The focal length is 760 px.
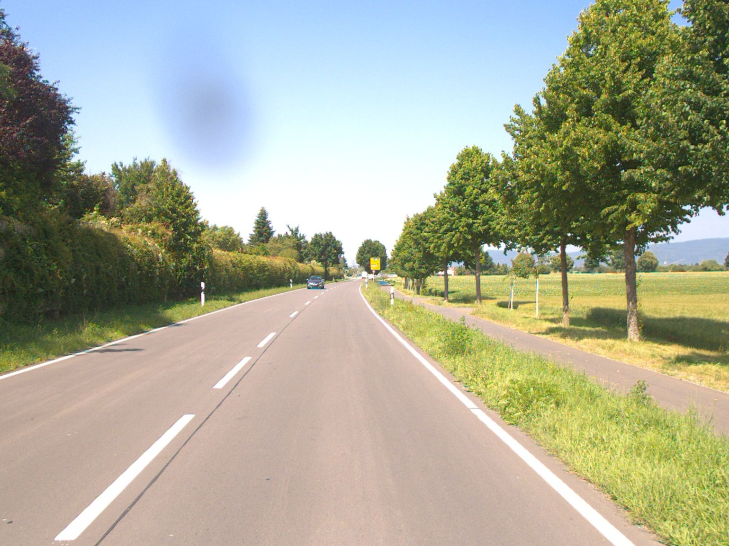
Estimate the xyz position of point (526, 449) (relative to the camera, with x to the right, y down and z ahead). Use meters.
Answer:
(1.48, 1.53, 7.01)

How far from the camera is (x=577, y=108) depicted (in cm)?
2511

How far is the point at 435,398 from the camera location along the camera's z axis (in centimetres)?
989

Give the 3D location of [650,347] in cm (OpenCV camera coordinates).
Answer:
(866, 217, 2333)

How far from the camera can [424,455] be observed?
21.9 feet

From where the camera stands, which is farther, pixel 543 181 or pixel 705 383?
pixel 543 181

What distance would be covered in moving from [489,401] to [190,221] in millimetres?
30355

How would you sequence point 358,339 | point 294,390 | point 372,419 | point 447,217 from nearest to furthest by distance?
point 372,419 → point 294,390 → point 358,339 → point 447,217

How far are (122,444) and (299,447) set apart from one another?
5.34ft

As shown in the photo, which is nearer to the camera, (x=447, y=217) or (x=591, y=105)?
(x=591, y=105)

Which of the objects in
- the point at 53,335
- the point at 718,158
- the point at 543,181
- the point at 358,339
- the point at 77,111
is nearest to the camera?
the point at 718,158

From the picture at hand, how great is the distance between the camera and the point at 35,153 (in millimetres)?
22109

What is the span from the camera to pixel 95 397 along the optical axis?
9.58 m

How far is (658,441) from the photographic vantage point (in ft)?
20.6

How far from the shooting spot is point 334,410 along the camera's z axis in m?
8.78

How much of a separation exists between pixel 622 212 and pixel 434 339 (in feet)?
35.3

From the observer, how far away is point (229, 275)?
164 feet

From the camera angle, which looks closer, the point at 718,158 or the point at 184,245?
the point at 718,158

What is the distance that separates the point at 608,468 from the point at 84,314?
19.5 meters

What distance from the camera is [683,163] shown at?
16.9 m

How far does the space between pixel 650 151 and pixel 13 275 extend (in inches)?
572

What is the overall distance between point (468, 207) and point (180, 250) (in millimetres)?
23161

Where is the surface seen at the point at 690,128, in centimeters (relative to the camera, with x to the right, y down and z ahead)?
(705, -297, 1670)
